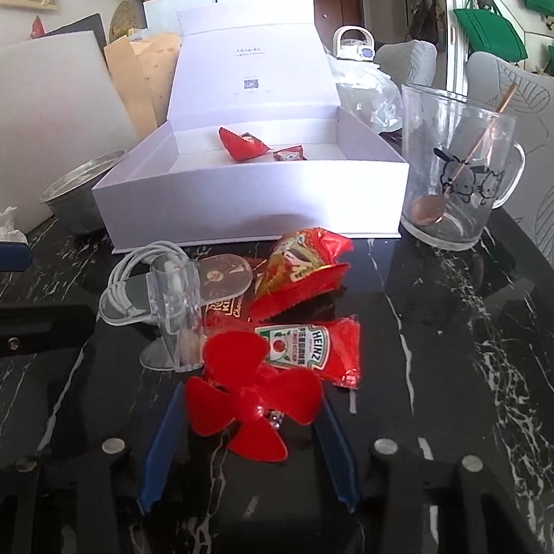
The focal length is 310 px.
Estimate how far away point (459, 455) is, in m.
0.10
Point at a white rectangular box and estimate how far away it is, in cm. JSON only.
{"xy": [256, 73], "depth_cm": 33.5}
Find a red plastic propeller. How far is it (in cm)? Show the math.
Location: (259, 388)
Opposite edges: (210, 376), (308, 424)
Apparent size = √((308 - 210)² + (424 - 376)²) = 109 px
Real size ≈ 4.1 cm
Distance from the camera = focal length × real size / apparent size = 310 × 4.1 / 109 = 11.7 cm
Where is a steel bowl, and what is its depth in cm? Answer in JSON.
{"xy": [69, 198], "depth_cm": 21.1}
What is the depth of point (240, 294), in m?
0.15
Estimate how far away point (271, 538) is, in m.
0.09
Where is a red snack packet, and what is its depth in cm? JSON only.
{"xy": [300, 271], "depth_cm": 14.1}
